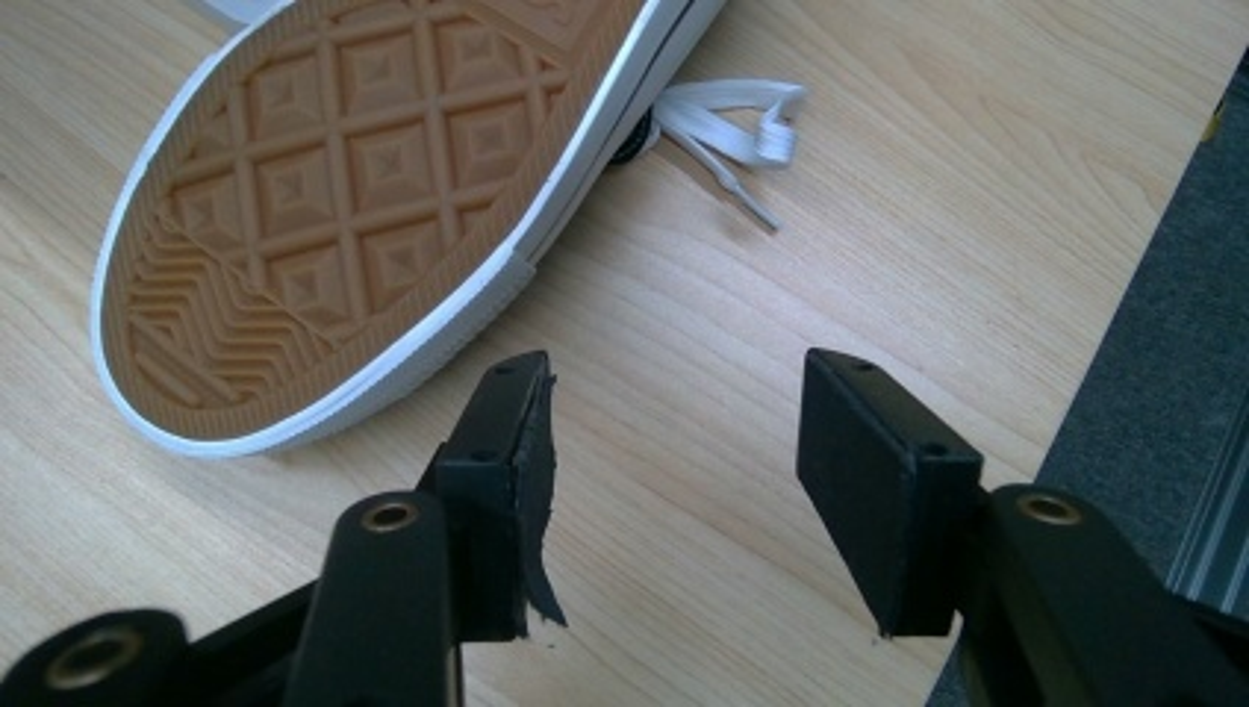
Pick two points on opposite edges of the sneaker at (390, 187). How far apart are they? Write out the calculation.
Actual size ≈ 9.3 cm
Edge pixels: (209, 60), (522, 281)
Size in the image = √((522 - 209)² + (281 - 60)²) = 383 px
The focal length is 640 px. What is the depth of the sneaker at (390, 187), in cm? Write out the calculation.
Distance = focal length · actual size / size in the image = 640 · 9.3 / 383 = 15.5 cm
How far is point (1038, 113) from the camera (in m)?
0.226
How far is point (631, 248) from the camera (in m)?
0.205
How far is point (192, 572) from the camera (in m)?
0.172
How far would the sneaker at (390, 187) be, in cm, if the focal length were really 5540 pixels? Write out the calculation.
Distance = focal length · actual size / size in the image = 5540 · 9.3 / 383 = 134.5 cm
